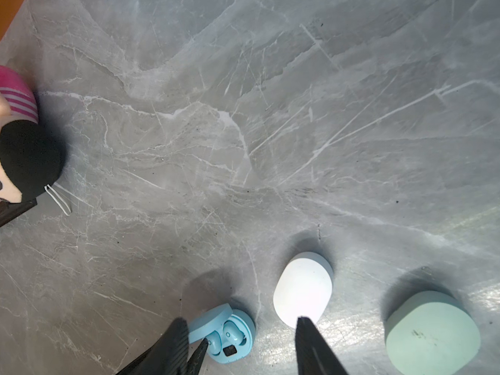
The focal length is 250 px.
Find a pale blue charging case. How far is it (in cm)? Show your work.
Location: (223, 325)
Endpoints: (200, 316), (250, 350)
Apparent size = √((250 - 200)² + (350 - 316)²) = 60 px
Actual size ≈ 5.9 cm
Distance = focal length × actual size / apparent size = 250 × 5.9 / 60 = 24.6 cm
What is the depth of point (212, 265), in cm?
26.8
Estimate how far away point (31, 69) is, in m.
0.388
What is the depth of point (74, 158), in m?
0.355
